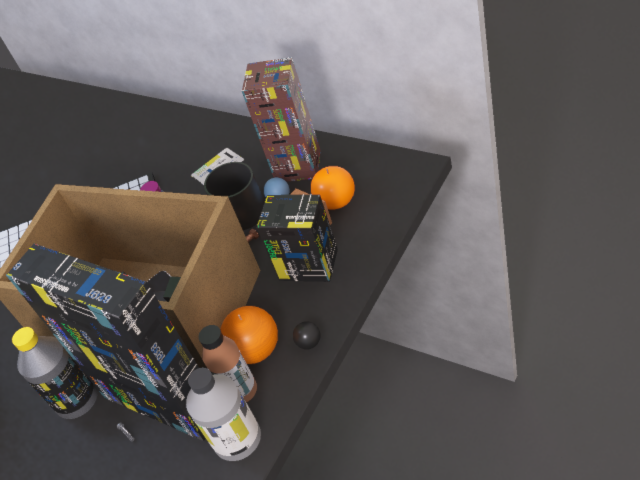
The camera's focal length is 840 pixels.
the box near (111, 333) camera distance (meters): 0.98
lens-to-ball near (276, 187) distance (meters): 1.38
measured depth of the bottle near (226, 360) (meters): 1.09
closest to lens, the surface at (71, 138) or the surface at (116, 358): surface at (116, 358)
